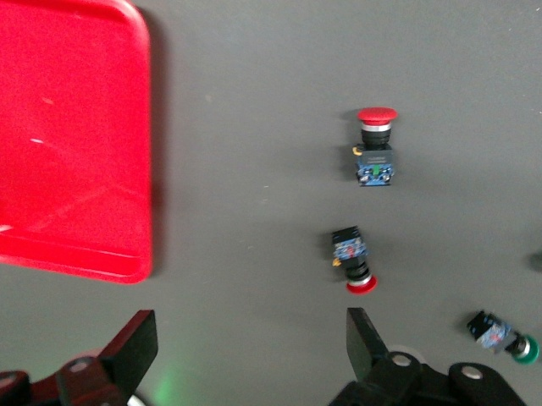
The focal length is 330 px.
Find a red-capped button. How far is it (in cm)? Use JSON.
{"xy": [373, 116], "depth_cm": 31.7}
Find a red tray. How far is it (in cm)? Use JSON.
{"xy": [76, 134], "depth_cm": 38.0}
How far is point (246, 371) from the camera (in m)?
0.523
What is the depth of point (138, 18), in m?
0.305
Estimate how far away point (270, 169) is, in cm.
38.1
